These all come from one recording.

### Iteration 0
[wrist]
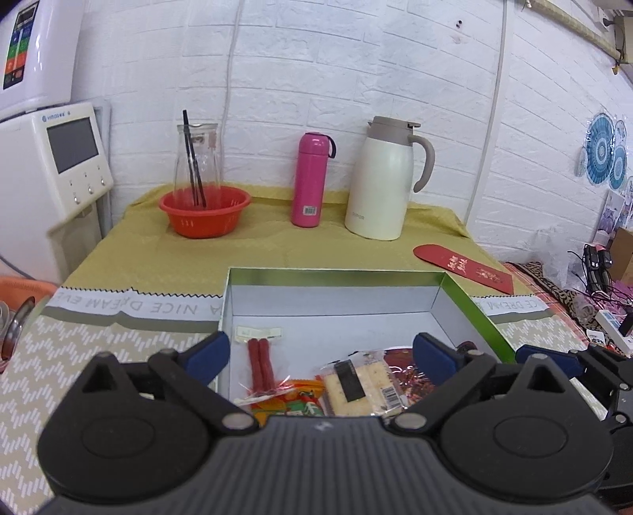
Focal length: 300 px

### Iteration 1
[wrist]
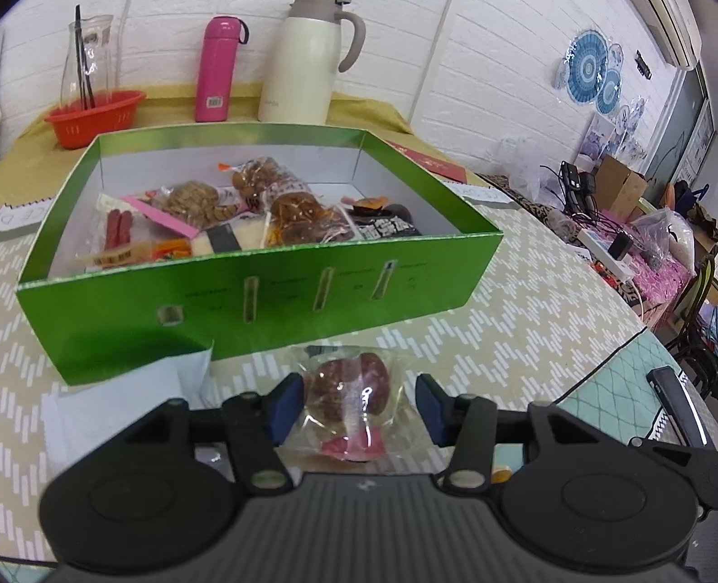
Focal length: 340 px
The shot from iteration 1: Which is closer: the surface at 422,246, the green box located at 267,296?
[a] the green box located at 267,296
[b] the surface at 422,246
[a]
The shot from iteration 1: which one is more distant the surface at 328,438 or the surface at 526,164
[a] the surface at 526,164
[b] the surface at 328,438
[a]
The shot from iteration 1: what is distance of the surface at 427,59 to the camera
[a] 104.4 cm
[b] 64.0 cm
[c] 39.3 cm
[b]
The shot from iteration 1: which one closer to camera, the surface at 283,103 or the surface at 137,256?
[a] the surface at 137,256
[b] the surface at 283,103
[a]
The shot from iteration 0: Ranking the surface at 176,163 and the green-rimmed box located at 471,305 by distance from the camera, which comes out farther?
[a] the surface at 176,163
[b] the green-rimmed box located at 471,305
[a]
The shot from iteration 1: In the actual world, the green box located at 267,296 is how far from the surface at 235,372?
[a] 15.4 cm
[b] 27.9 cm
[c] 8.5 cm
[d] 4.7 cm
[d]
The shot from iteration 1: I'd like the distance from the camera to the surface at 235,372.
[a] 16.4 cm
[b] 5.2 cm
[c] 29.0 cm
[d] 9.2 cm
[a]
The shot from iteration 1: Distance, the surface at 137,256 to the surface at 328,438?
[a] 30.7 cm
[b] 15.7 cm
[b]
